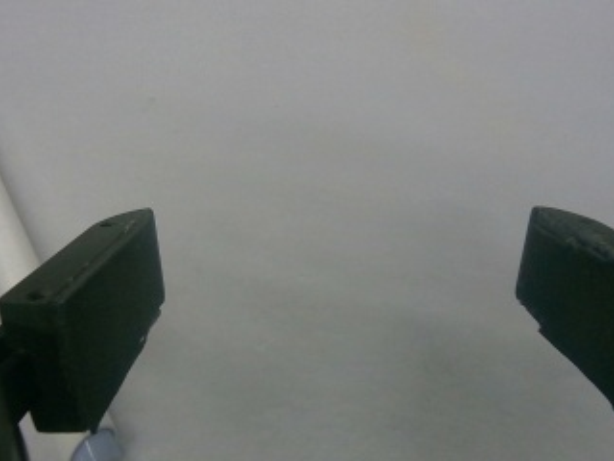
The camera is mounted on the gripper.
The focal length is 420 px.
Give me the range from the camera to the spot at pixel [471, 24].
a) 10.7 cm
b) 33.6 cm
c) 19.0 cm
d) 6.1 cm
c

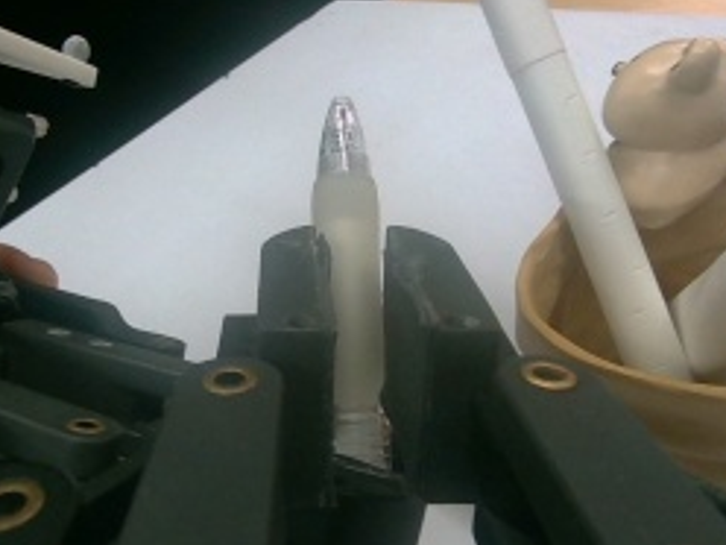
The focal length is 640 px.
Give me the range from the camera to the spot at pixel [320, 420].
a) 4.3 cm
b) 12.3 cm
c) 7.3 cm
c

